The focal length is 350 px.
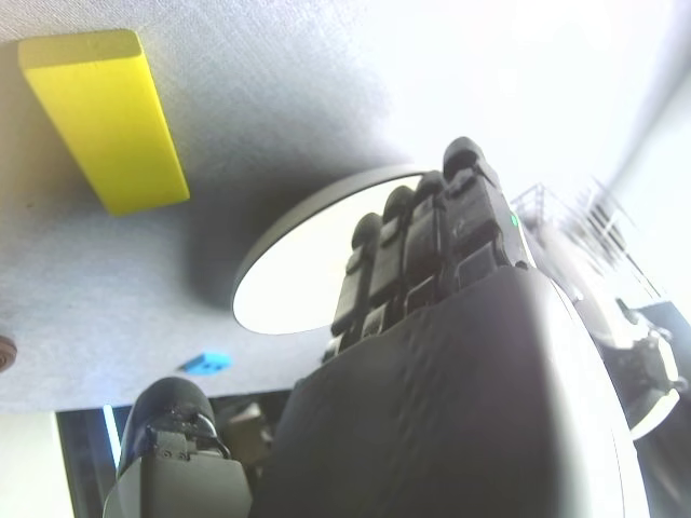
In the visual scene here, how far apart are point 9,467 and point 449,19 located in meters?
0.660

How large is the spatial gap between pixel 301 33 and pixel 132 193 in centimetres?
8.7

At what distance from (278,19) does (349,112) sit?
0.057 m

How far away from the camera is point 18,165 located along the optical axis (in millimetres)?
116

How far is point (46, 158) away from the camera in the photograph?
0.119 meters

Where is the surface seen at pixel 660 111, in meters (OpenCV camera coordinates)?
(0.342, -0.194, 0.411)

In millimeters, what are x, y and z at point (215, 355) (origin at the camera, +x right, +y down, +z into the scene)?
(-149, 77, 343)

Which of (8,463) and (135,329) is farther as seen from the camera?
(8,463)

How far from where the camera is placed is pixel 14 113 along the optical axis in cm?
10.2

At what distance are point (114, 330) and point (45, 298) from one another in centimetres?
5.9

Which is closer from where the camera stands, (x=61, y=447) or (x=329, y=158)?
(x=329, y=158)

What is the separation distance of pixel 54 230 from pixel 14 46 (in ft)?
0.253

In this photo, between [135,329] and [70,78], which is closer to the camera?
[70,78]

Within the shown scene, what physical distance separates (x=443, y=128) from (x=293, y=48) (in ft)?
0.388

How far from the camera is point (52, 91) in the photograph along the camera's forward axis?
0.090 metres

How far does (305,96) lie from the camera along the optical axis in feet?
0.507

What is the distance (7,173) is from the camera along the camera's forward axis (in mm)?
115

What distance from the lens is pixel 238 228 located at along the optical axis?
0.665 feet

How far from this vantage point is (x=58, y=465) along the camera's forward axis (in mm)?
454

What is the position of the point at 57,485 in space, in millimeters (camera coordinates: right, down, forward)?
(-401, 269, 442)

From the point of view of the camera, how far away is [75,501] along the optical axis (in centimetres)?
44.1

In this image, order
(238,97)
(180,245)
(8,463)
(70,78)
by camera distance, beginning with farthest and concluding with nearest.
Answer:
(8,463) > (180,245) > (238,97) > (70,78)

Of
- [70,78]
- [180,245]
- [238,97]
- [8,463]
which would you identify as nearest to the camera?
[70,78]
